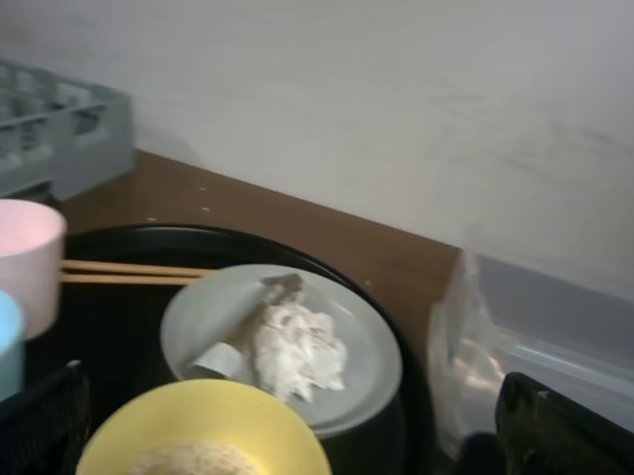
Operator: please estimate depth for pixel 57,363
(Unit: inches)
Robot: 11.3in, roughly.
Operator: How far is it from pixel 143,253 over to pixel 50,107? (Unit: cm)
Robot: About 35.7cm, straight-line.
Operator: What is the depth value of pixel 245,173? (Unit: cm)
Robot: I'd estimate 65.8cm.
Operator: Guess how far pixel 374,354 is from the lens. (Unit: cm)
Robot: 35.8cm, roughly.
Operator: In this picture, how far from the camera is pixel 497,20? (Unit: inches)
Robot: Roughly 19.9in.
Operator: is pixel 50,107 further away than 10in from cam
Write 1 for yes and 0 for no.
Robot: 1
